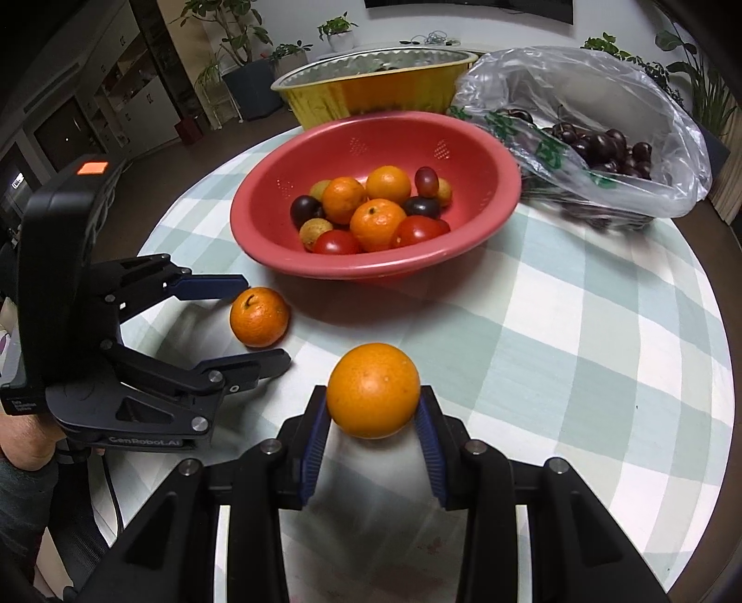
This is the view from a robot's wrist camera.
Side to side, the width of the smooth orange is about 0.04 m.
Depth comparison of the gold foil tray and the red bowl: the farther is the gold foil tray.
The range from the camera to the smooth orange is 0.10 m.
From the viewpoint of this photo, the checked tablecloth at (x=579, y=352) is 0.14 m away.
